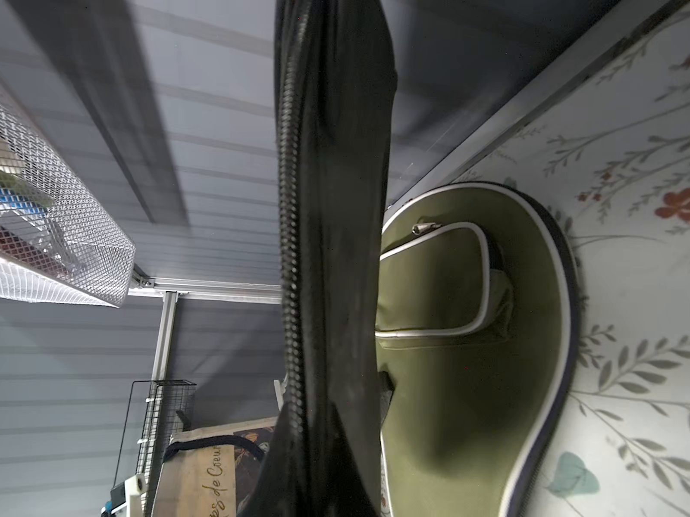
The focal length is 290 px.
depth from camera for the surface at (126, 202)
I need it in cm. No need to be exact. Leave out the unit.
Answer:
39
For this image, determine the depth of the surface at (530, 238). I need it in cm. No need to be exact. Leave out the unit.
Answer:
19
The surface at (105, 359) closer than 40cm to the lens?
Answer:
No
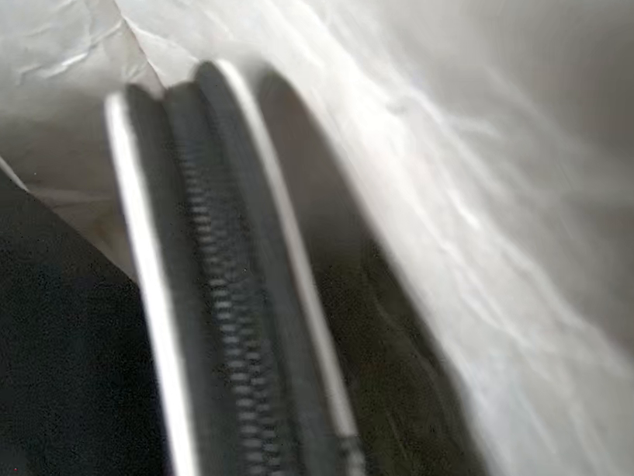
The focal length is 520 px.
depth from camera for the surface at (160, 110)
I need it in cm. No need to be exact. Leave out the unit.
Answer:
8
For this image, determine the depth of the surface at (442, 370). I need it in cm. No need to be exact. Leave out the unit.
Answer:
10
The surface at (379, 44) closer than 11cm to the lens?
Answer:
Yes
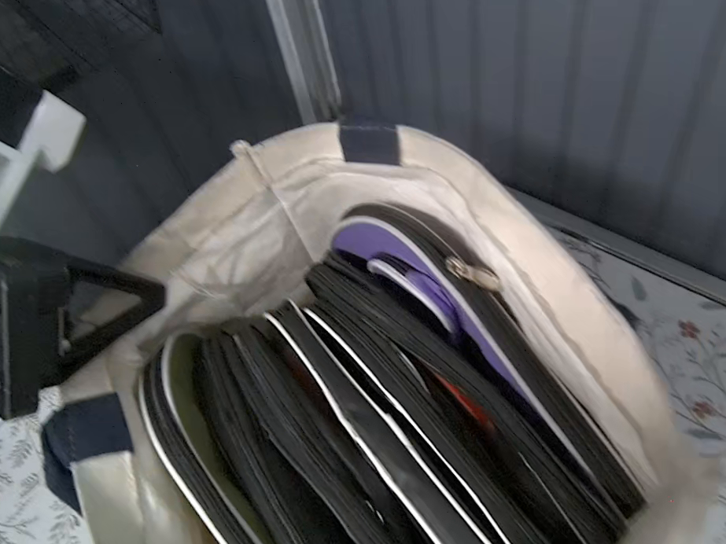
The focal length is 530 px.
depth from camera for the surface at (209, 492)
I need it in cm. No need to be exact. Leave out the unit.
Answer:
28
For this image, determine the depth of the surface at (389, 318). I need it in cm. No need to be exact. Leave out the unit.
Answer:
33
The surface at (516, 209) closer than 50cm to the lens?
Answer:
Yes
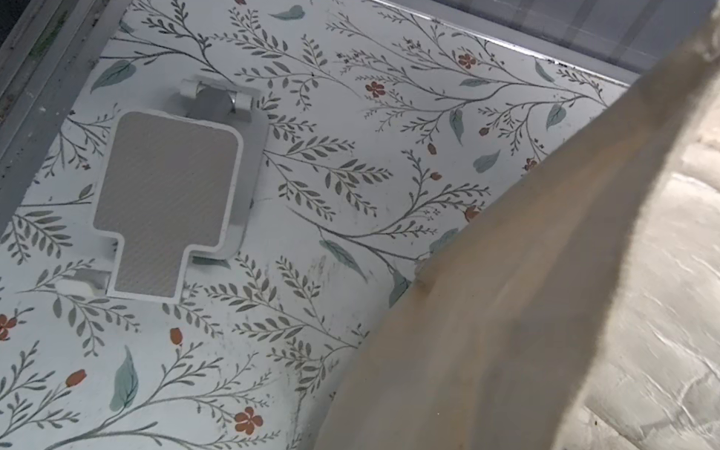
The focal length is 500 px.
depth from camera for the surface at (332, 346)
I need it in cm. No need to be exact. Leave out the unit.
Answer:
34
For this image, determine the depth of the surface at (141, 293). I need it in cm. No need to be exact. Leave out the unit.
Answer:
30
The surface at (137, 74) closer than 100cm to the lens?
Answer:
Yes
